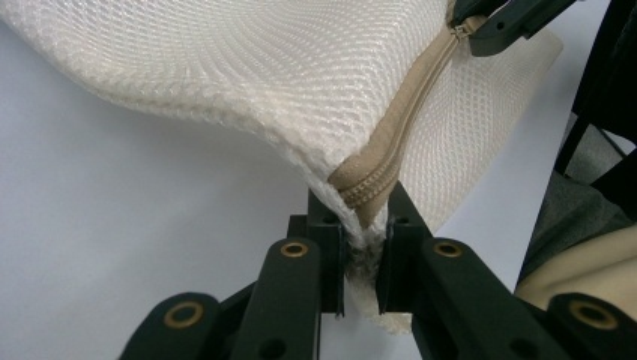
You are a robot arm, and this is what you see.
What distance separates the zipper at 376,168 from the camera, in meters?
0.081 m
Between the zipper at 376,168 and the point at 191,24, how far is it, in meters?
0.110 m
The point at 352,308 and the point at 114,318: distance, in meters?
0.073 m
